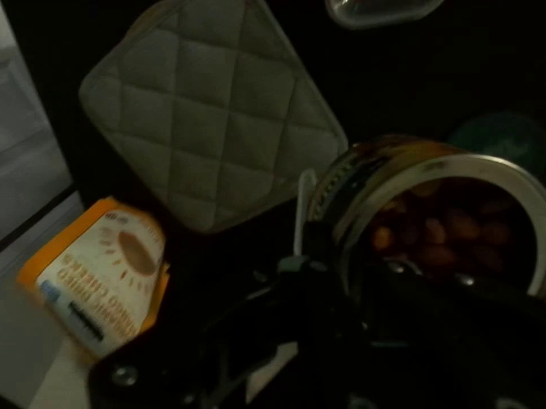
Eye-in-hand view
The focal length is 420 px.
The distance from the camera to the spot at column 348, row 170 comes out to 17.3 centimeters.
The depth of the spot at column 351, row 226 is 15.1 centimeters.
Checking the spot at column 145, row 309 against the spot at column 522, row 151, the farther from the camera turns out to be the spot at column 145, row 309.
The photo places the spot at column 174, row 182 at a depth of 44.5 centimeters.
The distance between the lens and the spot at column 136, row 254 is 44.9 centimeters.
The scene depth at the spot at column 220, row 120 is 39.4 centimeters.
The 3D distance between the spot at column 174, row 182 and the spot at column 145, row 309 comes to 14.0 centimeters.
